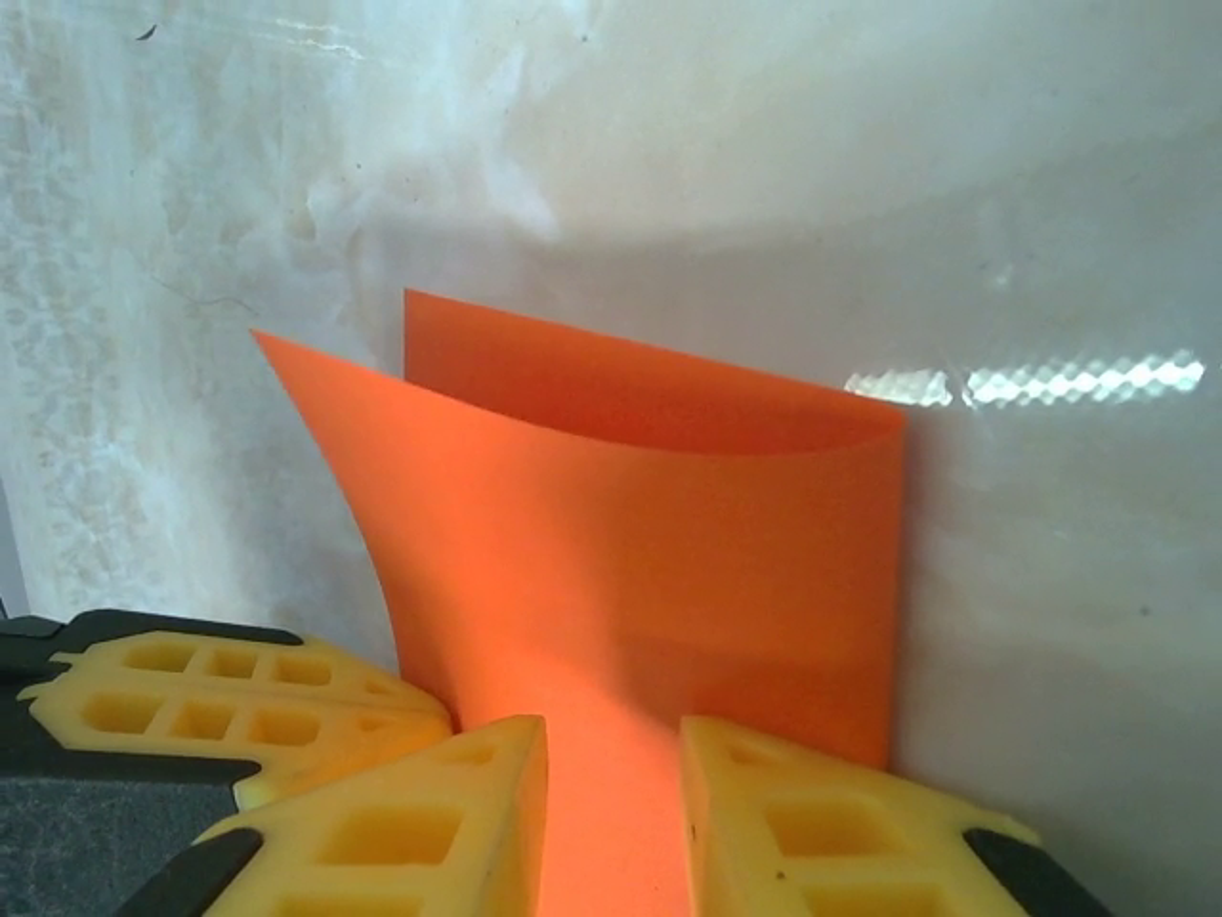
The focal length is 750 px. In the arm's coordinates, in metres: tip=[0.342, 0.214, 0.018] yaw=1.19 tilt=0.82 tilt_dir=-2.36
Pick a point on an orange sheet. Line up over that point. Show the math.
Orange sheet: at (625, 535)
Where the gripper would land: (653, 730)
Gap right in the picture ≈ -0.001 m
Gap up in the picture ≈ 0.027 m
Picture right, in the arm's axes = (cos(yaw), sin(yaw)) = (cos(1.19), sin(1.19)) = (0.372, 0.928)
Picture up, in the arm's axes = (-sin(yaw), cos(yaw)) = (-0.928, 0.372)
Move = gap right · picture right + gap up · picture up = -0.001 · (0.372, 0.928) + 0.027 · (-0.928, 0.372) = (-0.025, 0.009) m
Goal = tip + move = (0.342, 0.214) + (-0.025, 0.009) = (0.317, 0.223) m
Distance to move = √((-0.025)² + 0.009²) = 0.027 m
Already lined up (within 0.02 m)? 0.027 ≥ 0.02, so no
